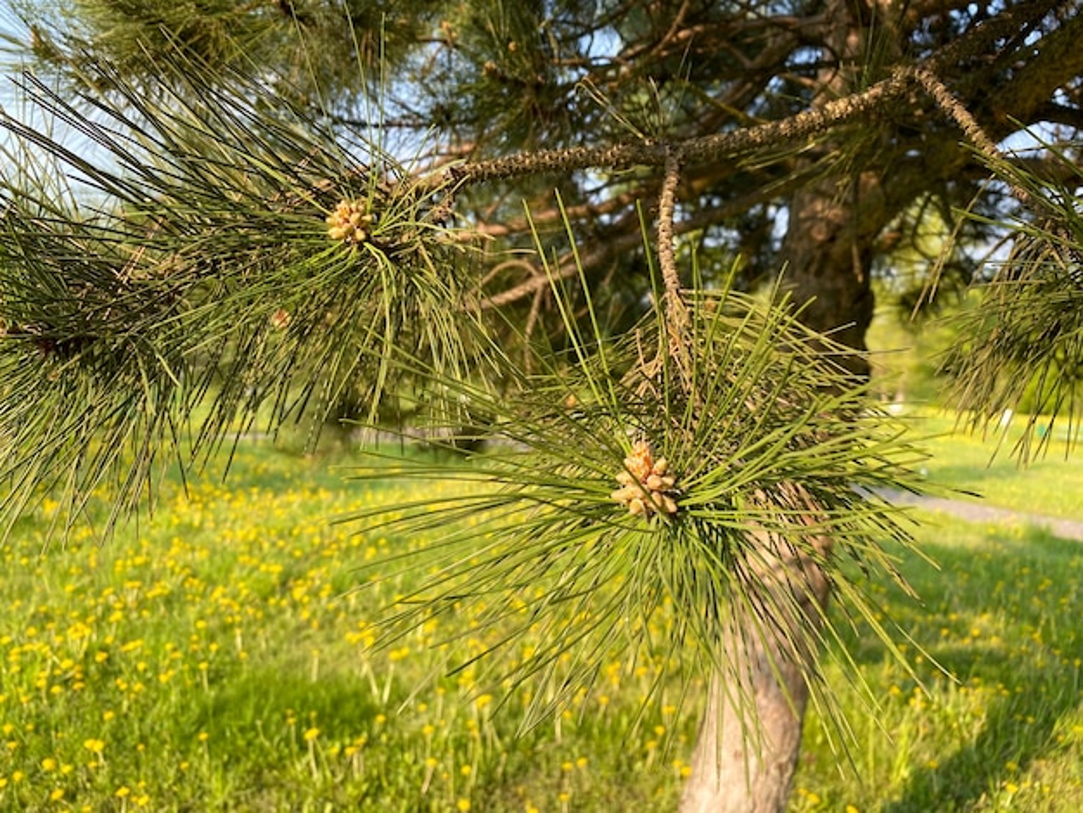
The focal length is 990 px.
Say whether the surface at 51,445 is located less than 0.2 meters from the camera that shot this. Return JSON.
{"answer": false}

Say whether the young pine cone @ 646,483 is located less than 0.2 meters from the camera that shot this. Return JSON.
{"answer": false}

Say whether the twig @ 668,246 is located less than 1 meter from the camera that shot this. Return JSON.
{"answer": true}

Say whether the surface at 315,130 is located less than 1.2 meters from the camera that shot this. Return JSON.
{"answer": true}

